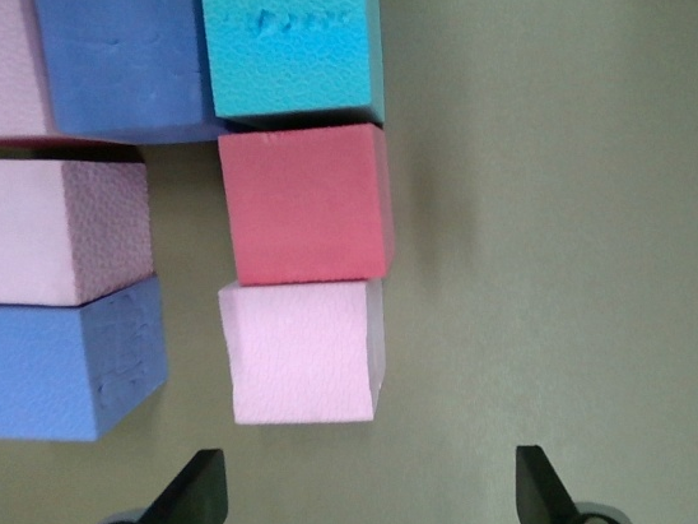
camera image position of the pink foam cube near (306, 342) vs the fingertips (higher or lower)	higher
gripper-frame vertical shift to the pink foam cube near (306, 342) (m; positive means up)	0.028
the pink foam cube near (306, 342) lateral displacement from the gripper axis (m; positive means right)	-0.028
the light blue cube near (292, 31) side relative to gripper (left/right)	left
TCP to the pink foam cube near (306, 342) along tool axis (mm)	39
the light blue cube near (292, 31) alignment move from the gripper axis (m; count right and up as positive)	-0.029, 0.145
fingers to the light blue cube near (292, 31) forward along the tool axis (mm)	29
